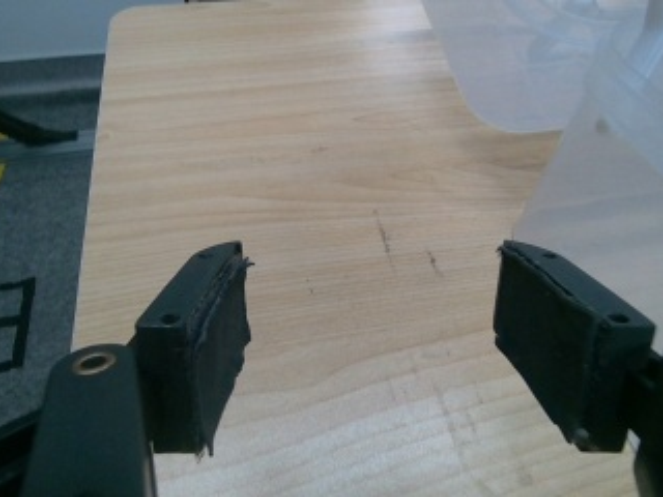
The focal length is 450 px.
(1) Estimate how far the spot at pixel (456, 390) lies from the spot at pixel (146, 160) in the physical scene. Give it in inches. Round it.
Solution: About 8 in apart.
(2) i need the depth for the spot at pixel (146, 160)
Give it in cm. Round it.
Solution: 26 cm.
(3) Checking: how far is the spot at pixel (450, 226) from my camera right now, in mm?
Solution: Close to 245 mm.
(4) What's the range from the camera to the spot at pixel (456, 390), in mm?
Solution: The depth is 189 mm.
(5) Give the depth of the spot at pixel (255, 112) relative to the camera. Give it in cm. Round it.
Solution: 29 cm.
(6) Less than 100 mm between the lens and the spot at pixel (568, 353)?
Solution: yep
